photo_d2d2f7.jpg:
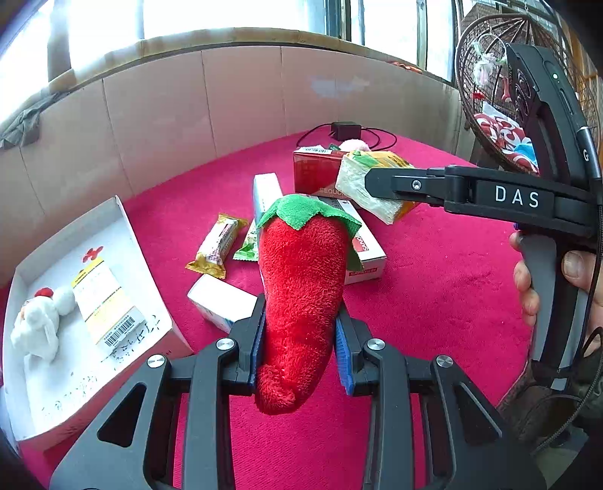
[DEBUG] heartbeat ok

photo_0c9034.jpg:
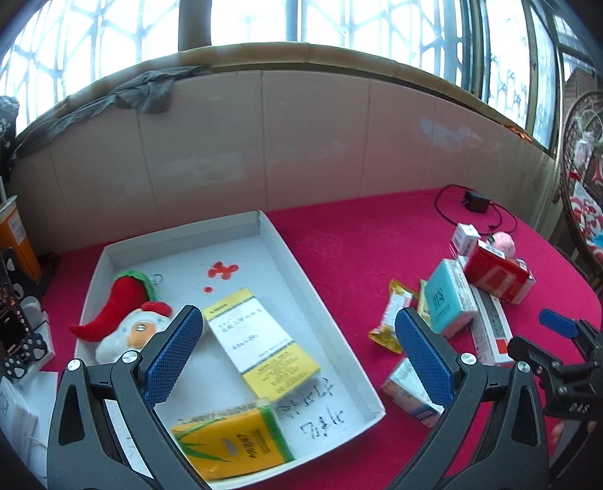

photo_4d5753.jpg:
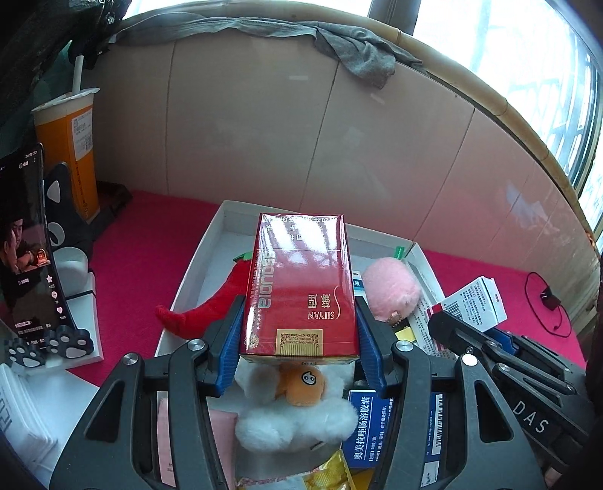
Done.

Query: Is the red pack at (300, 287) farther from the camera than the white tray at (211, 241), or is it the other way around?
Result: the white tray
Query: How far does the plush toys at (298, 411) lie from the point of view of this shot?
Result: around 3.8 inches
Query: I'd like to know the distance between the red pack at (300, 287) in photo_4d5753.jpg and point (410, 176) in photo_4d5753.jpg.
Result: around 10.2 inches
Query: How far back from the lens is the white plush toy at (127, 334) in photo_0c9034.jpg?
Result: around 5.7 inches
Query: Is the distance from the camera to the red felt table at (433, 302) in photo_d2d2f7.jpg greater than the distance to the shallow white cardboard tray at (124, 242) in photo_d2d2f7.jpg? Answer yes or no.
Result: no
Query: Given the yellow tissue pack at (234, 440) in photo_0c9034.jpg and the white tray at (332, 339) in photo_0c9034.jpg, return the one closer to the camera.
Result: the yellow tissue pack
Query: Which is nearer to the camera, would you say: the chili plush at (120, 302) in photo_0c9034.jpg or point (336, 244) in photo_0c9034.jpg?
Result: the chili plush at (120, 302) in photo_0c9034.jpg
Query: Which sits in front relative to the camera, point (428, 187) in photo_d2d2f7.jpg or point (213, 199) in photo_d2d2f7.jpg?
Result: point (428, 187) in photo_d2d2f7.jpg
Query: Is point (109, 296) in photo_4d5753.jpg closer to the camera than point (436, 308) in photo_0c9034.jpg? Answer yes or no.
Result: yes
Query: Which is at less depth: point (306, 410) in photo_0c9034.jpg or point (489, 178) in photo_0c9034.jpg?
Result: point (306, 410) in photo_0c9034.jpg
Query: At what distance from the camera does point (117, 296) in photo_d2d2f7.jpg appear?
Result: around 6.6 inches
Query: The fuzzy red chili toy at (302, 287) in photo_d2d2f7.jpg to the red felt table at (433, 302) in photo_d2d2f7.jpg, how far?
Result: around 6.2 inches
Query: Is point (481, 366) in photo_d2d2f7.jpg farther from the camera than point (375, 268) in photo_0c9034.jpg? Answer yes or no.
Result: no
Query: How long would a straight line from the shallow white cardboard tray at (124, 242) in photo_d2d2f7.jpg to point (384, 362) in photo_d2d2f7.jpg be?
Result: around 13.5 inches
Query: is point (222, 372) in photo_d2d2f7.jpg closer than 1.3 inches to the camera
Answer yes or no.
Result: no
